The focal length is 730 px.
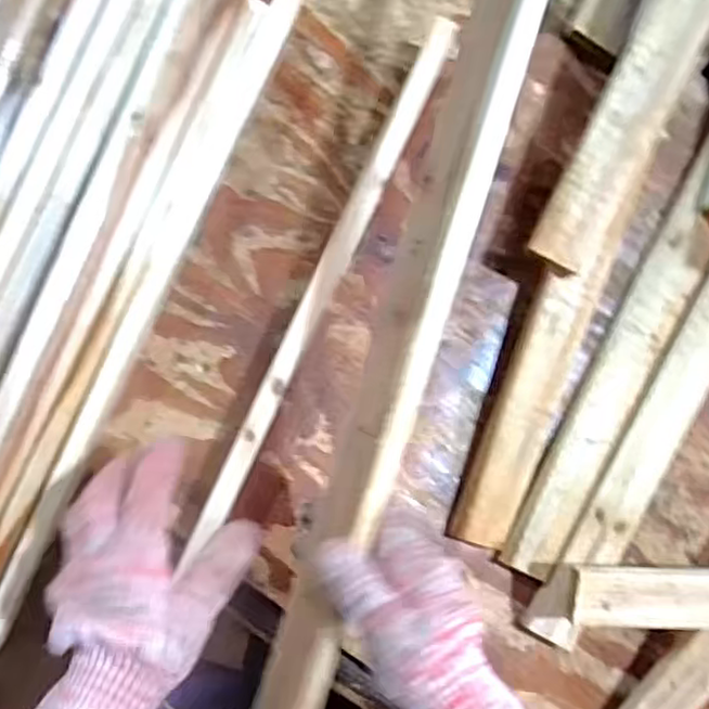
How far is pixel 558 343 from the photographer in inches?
21.21

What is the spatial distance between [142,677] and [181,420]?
0.707 ft

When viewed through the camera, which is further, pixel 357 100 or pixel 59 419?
pixel 357 100

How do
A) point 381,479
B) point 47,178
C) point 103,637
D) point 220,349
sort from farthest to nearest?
point 220,349 > point 47,178 > point 381,479 > point 103,637

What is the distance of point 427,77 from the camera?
1.693ft

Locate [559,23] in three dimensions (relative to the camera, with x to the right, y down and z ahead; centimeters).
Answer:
(14.5, -23.1, 58.5)

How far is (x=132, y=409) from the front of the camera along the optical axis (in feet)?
1.69

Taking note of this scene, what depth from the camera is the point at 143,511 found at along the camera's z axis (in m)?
0.38

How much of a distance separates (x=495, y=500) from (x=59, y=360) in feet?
1.06

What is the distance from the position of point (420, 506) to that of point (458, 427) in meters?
0.07

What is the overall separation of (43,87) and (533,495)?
42.4 cm

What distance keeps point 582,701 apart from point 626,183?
379 mm

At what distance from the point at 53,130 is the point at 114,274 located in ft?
0.30

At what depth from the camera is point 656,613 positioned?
0.50 metres

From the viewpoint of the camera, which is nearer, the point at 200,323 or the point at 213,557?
the point at 213,557

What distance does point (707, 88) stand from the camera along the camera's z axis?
599mm

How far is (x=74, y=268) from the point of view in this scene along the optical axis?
445 mm

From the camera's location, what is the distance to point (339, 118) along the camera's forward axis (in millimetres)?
559

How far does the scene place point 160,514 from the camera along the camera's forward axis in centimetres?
38.3

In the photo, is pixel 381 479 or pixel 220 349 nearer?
pixel 381 479

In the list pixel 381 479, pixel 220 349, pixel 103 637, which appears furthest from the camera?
pixel 220 349

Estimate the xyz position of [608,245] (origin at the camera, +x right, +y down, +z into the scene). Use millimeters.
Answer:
(175, -71, 542)

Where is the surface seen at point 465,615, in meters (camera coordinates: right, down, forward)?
(0.058, 0.138, 0.371)
